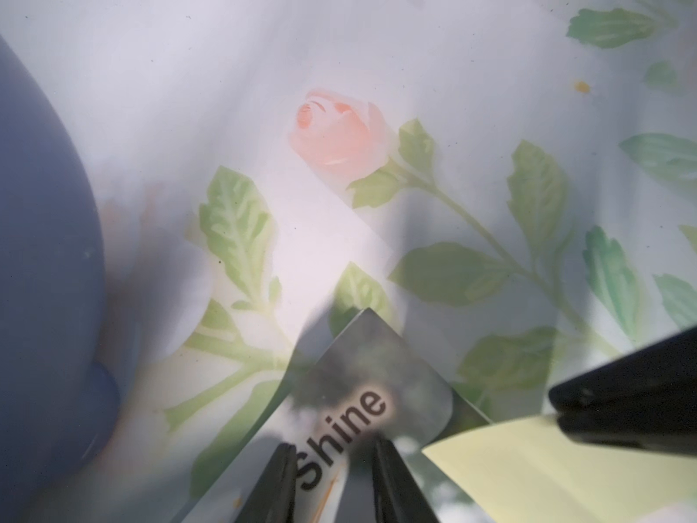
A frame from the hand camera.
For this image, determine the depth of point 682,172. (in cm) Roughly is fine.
I'd say 15 centimeters.

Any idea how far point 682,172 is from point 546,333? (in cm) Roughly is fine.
I get 11 centimeters.

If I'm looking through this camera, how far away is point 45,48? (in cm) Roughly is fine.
Roughly 14 centimeters.

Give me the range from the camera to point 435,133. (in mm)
It's 142 millimeters away.

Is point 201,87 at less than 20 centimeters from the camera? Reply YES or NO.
YES

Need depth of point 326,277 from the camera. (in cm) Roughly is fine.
Point 326,277 sits about 12 centimeters away.

